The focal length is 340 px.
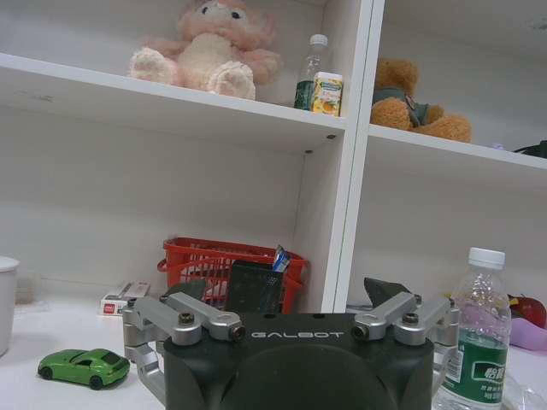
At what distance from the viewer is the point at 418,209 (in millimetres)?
795

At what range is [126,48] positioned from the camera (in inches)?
27.15

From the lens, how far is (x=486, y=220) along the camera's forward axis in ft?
2.703

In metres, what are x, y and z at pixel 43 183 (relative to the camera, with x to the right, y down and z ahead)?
(-0.453, -0.049, 0.663)

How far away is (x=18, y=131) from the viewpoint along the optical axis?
656mm

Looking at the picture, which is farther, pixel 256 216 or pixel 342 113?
pixel 256 216

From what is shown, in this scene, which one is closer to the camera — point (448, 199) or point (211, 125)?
point (211, 125)

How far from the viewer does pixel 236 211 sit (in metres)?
0.724

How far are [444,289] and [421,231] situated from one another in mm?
153

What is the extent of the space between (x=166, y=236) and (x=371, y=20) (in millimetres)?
547

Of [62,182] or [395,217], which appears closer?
[62,182]

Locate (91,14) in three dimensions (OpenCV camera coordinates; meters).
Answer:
(-0.366, -0.396, 0.679)

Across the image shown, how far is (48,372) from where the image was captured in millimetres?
313

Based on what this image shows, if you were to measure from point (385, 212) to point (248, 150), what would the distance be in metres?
0.347

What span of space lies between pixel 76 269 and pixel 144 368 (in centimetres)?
61.6

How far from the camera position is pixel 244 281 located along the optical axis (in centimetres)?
45.6

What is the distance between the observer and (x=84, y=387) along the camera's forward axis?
0.308 meters

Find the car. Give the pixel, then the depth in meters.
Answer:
(83,366), 0.311 meters
